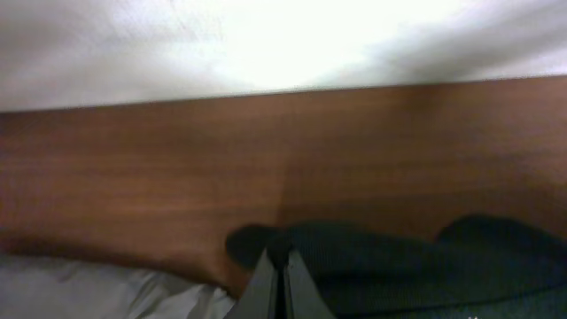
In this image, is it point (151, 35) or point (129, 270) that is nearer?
point (151, 35)

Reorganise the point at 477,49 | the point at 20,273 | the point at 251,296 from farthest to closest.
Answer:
1. the point at 477,49
2. the point at 20,273
3. the point at 251,296

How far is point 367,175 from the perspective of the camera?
35.8cm

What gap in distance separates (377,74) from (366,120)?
0.059 meters

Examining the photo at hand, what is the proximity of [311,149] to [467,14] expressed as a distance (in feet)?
0.692

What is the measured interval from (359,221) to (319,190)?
0.196 feet

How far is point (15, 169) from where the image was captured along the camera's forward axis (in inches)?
14.37

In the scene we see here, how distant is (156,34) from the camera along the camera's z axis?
10.54 inches

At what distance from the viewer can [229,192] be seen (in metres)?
0.354

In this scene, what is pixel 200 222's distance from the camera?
34.4 cm

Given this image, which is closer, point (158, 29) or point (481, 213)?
point (158, 29)

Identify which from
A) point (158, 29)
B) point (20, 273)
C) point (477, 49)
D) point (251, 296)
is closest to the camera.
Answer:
point (251, 296)

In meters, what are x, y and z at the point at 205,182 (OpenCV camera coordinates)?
(-0.098, 0.028, 0.358)

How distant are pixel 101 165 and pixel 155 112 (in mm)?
96

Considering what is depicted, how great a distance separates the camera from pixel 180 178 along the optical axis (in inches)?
14.17

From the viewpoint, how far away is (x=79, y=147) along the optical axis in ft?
1.223

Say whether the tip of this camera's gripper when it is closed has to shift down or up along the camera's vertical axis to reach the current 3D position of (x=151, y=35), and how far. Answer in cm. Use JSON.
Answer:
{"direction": "up", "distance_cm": 15.1}

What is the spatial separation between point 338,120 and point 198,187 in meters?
0.199

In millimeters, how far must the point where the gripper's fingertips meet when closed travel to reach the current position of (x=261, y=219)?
253

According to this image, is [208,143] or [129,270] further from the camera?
[208,143]

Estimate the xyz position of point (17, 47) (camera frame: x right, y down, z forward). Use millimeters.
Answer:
(-255, -108, 272)

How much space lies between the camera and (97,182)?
360 mm

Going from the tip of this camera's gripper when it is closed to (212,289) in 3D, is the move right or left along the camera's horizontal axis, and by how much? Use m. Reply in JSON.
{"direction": "left", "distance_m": 0.073}

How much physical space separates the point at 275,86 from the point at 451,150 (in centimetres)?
24.0

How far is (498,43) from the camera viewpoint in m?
0.317

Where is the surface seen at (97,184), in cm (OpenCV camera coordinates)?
(-23.4, 3.1, 35.9)

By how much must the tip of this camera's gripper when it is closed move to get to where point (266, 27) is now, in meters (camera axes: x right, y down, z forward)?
(-0.016, -0.158, 0.173)
